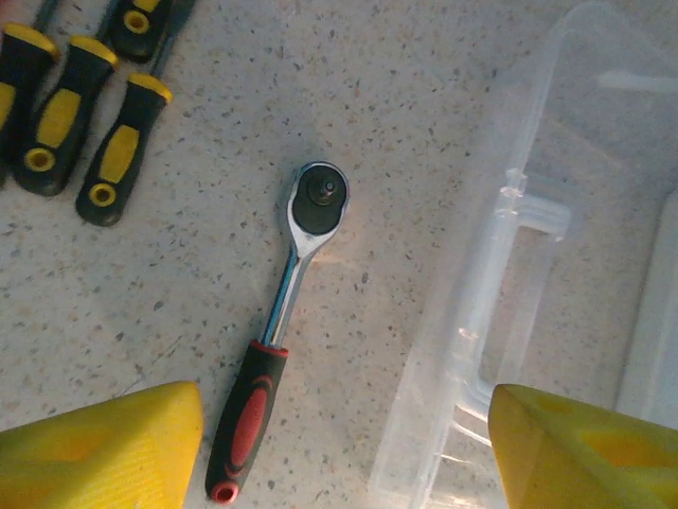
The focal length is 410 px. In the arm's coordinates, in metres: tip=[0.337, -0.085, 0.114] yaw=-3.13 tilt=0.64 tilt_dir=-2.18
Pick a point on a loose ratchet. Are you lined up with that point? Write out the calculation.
Loose ratchet: at (278, 329)
Where the gripper would land if lowered vertically: (262, 342)
Gap right in the picture ≈ 0.007 m
Gap up in the picture ≈ 0.004 m
Picture right, in the arm's axes = (cos(yaw), sin(yaw)) = (cos(-3.13), sin(-3.13)) = (-1.000, -0.012)
Picture up, in the arm's axes = (-sin(yaw), cos(yaw)) = (0.012, -1.000)
Move = gap right * picture right + gap up * picture up = 0.007 * (-1.000, -0.012) + 0.004 * (0.012, -1.000) = (-0.007, -0.004) m
Target = tip + move = (0.337, -0.085) + (-0.007, -0.004) = (0.330, -0.089) m
Length of the move = sqrt((-0.007)^2 + (-0.004)^2) = 0.008 m
Lined up (within 0.02 m)? 0.008 < 0.02, so yes
